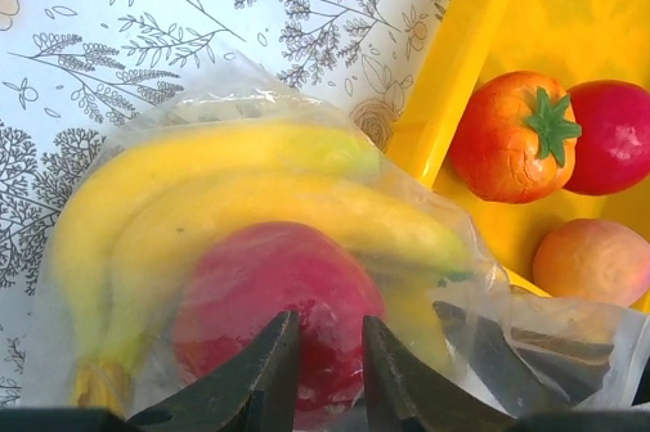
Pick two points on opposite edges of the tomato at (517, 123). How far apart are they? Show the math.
Real size ~ 7.4 cm
Opposite edges: (504, 200), (527, 71)
Size in pixels = sqrt((527 - 504)**2 + (200 - 71)**2) = 131 px
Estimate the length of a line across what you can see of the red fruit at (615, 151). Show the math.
Real size ~ 7.3 cm
Opposite edges: (614, 191), (618, 81)
Size in pixels = sqrt((618 - 614)**2 + (191 - 81)**2) = 110 px
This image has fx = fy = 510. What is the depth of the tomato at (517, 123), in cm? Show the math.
Distance from the camera = focal length * real size / size in pixels = 510 * 7.4 / 131 = 28.8 cm
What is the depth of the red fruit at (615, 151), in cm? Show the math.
Distance from the camera = focal length * real size / size in pixels = 510 * 7.3 / 110 = 33.8 cm
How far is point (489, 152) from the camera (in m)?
0.285
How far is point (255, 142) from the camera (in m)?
0.220
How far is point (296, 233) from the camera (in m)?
0.179
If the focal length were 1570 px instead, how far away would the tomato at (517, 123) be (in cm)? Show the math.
Distance from the camera = focal length * real size / size in pixels = 1570 * 7.4 / 131 = 88.7 cm
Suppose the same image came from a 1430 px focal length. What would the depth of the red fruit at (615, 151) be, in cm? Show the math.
Distance from the camera = focal length * real size / size in pixels = 1430 * 7.3 / 110 = 94.9 cm
